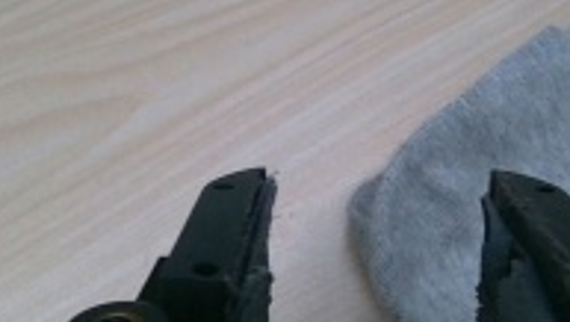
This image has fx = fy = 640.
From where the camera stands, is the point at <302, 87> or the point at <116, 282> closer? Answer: The point at <116, 282> is closer to the camera.
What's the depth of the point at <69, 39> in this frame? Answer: 21.4 centimetres.
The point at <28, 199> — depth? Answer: It's about 17.7 centimetres away.
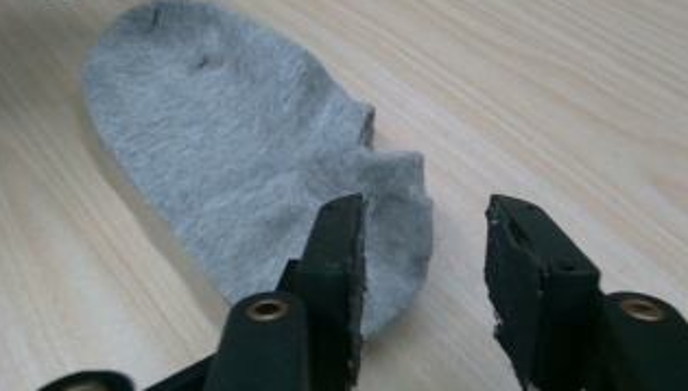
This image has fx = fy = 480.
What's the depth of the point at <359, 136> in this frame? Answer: 16.5 centimetres.
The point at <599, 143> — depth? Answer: It's about 18.4 centimetres away.
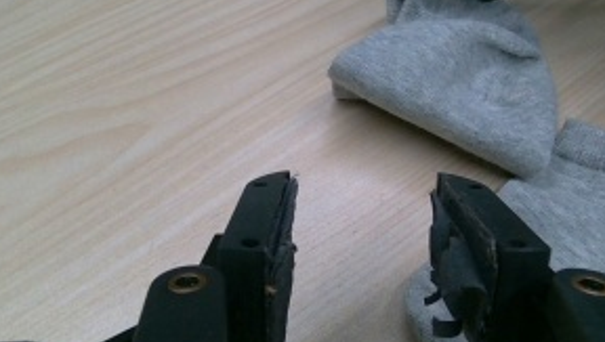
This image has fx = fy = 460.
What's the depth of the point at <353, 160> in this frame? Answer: 16.6 centimetres.
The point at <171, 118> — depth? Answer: It's about 18.3 centimetres away.
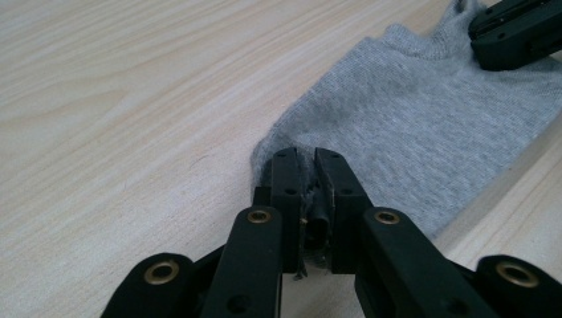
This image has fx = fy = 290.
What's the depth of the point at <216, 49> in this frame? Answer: 16.4 centimetres.
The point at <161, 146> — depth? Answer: It's about 13.2 centimetres away.
